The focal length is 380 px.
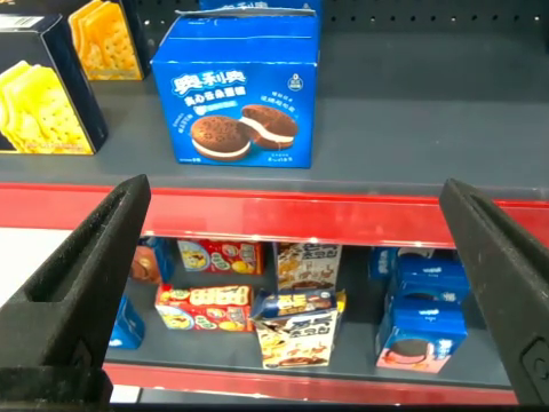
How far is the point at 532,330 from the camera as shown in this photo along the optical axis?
0.08 metres

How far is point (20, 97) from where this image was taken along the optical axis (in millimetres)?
258

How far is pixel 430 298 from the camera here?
1.731 ft

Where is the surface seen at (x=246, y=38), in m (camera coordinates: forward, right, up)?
(0.237, -0.018, 0.106)

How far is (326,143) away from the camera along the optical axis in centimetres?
30.0

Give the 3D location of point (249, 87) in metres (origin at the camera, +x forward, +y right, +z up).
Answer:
(0.227, -0.015, 0.072)

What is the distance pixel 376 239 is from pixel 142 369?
46.8 centimetres

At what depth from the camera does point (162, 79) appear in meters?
0.23

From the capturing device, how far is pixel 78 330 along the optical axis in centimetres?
7.5

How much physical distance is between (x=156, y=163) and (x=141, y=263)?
0.40m

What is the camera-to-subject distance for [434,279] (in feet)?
1.73

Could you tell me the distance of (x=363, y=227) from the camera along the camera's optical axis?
0.26m

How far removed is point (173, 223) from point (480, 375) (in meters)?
0.54

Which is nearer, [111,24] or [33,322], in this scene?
[33,322]

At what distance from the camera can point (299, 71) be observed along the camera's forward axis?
219 millimetres

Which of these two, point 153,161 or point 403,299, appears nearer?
point 153,161

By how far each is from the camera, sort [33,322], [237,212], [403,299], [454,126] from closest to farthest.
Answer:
1. [33,322]
2. [237,212]
3. [454,126]
4. [403,299]

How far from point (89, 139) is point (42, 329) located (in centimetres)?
24.5

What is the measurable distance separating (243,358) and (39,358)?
0.55 meters

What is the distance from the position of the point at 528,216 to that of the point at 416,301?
292 mm

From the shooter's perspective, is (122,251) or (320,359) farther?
(320,359)

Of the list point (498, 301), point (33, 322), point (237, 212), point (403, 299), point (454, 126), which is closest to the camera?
point (33, 322)

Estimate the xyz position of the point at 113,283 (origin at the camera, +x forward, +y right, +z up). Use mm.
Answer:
(95, -41, -20)
